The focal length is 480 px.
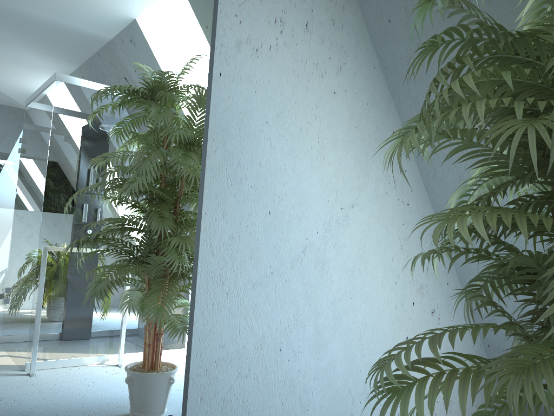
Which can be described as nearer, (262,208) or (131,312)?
(131,312)

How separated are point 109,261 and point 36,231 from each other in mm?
221

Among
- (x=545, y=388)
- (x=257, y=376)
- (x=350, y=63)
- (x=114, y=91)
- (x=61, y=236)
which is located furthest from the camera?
(x=350, y=63)

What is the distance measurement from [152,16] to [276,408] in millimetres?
1446

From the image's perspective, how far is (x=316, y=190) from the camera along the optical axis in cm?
196

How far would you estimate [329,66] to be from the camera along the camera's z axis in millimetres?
2023

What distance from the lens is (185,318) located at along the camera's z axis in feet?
5.23

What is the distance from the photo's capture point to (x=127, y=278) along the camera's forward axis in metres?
1.47

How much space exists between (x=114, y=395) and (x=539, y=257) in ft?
3.97

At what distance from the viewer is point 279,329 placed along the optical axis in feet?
5.97

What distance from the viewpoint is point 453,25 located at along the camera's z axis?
1.91 meters

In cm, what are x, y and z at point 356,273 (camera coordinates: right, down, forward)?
(35, 29, 209)

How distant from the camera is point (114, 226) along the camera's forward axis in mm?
1452

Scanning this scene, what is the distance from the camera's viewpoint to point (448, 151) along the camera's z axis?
223 centimetres

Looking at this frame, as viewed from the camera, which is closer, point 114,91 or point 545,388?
point 545,388

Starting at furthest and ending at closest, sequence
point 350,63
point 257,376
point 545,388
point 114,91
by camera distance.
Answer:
point 350,63
point 257,376
point 114,91
point 545,388

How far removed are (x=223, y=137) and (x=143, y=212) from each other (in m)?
0.39

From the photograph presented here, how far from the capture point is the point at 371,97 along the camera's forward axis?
2.19 meters

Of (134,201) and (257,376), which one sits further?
(257,376)

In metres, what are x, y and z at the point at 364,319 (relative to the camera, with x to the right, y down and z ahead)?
(0.39, 0.49, 2.12)

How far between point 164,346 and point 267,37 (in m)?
1.17

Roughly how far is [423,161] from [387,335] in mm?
853

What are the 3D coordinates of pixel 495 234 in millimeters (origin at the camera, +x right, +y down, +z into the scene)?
(532, 65, 1166)
